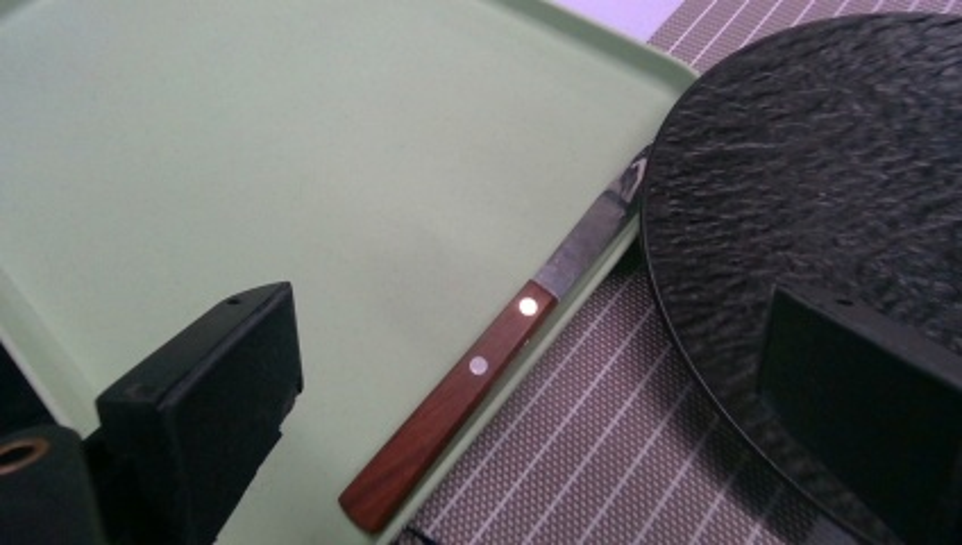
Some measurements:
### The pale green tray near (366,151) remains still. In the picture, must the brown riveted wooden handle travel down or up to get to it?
up

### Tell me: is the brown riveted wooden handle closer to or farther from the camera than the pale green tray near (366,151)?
closer

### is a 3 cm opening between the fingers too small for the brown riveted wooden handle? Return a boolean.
false

